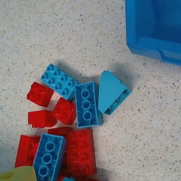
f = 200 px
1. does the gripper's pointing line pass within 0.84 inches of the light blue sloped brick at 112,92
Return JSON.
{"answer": false}
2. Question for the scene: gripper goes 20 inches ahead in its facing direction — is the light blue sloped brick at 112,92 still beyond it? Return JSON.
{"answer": false}
